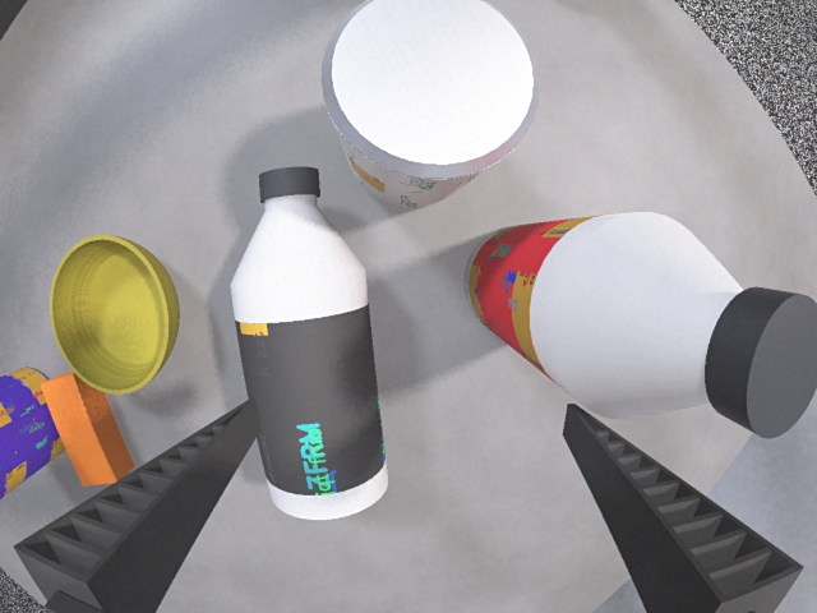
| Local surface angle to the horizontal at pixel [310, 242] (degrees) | 43 |
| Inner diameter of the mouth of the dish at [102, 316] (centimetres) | 8.9 |
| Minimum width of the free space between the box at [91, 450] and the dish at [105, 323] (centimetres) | 0.7 |
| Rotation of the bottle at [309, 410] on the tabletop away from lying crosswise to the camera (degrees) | 85 |
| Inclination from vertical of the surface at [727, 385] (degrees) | 0 |
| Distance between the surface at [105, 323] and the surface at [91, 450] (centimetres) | 8.7 |
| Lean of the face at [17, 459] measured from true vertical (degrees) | 0 |
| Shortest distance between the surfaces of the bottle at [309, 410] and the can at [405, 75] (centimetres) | 1.5 |
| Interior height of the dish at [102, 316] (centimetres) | 3.0 |
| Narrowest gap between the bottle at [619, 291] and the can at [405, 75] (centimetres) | 3.1 |
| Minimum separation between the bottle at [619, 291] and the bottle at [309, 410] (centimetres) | 5.4 |
